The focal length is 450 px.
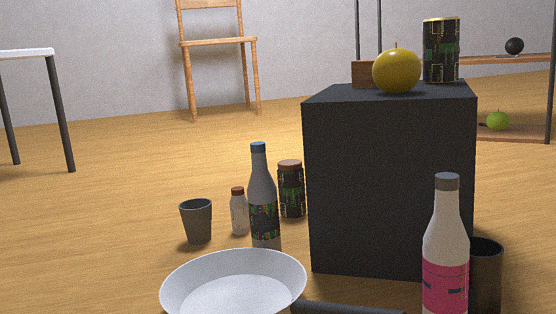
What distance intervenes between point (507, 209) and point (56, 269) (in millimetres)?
1000

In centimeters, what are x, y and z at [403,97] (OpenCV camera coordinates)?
(20.1, -9.5, 71.5)

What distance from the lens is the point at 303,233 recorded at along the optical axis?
1.00 metres

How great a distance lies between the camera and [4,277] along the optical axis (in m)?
0.90

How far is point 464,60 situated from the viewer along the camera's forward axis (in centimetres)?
164.2

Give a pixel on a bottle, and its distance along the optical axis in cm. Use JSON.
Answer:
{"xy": [446, 252], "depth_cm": 58.2}

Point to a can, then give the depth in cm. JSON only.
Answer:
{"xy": [440, 50], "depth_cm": 82.5}

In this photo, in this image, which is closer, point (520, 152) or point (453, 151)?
point (453, 151)

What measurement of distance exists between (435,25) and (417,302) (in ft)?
1.61

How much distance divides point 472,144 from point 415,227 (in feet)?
0.54

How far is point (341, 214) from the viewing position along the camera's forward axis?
77.5 centimetres

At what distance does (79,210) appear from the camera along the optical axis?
1.26 meters

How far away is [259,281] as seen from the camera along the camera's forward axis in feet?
2.63

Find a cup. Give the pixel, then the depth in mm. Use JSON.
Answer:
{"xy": [197, 220], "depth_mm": 956}

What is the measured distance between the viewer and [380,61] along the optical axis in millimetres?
745

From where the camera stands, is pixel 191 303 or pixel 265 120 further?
pixel 265 120

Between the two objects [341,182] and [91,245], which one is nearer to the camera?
[341,182]

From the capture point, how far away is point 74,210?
126.5 centimetres

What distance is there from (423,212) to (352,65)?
1.080ft

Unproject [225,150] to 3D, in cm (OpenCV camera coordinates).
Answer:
(-21.4, -2.6, 183.7)
